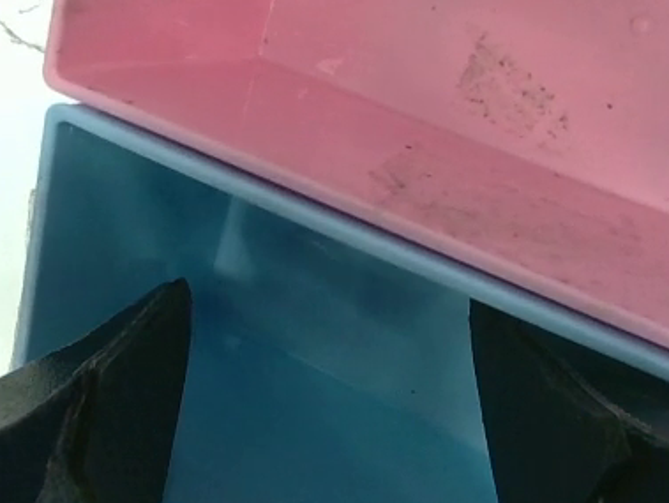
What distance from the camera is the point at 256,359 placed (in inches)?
7.27

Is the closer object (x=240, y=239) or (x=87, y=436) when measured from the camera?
(x=87, y=436)

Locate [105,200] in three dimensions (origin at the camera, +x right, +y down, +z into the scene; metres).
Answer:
(-0.045, -0.010, 0.134)

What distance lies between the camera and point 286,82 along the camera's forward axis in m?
0.156

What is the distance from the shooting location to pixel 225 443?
0.160 m

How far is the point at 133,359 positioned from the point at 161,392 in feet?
0.063

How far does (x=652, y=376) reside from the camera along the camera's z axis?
0.304 ft

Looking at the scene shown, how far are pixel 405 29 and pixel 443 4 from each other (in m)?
0.010

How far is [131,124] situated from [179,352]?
0.048 metres

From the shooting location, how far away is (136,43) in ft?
0.425

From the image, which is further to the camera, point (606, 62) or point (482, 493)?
point (482, 493)

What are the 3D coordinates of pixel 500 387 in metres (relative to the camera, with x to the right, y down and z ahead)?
(0.029, 0.024, 0.124)

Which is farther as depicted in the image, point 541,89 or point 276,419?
point 276,419

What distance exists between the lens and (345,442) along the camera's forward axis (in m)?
0.171

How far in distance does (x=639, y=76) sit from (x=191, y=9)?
3.71 inches

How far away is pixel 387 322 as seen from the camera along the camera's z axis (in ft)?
0.589

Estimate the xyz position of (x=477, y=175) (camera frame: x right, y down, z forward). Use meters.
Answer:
(0.027, -0.015, 0.133)

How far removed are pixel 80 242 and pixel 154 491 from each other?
48 millimetres

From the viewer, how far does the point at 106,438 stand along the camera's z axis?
0.097 metres

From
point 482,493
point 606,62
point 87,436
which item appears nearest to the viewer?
point 87,436

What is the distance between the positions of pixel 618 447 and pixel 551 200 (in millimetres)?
67

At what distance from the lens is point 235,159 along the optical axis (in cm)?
10.8

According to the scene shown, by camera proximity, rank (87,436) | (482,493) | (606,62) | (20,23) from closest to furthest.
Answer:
(87,436) → (606,62) → (482,493) → (20,23)
